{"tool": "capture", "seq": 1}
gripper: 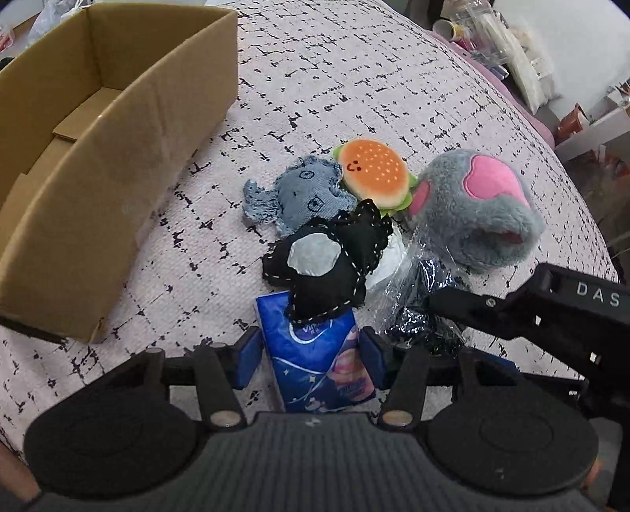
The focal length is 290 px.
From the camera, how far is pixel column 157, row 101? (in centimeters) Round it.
Approximately 10 centimeters.
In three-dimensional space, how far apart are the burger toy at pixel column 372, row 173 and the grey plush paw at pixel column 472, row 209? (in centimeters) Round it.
Approximately 7 centimeters.
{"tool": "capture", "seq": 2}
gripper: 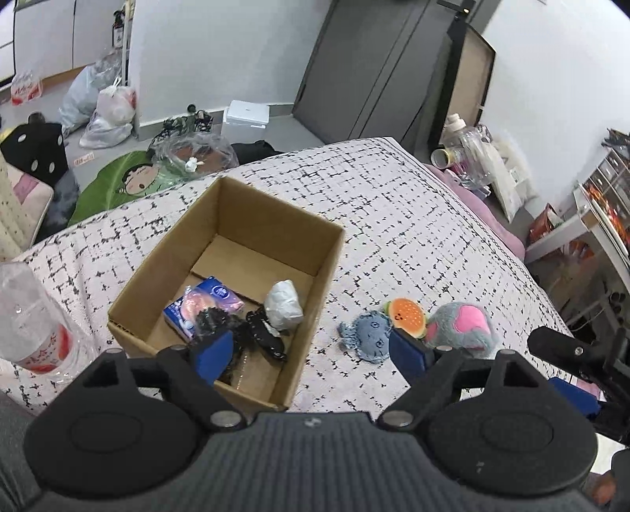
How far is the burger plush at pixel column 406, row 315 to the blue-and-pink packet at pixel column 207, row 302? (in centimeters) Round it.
Approximately 23 centimeters.
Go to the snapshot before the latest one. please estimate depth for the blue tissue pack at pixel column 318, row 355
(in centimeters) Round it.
Approximately 13 centimeters.
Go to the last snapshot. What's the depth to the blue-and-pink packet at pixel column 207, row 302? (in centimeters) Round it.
Approximately 28 centimeters.
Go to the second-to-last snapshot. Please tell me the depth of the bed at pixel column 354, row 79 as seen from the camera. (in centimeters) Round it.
Approximately 26 centimeters.
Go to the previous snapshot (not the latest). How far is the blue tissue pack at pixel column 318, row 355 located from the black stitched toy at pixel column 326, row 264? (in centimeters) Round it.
Approximately 4 centimeters.
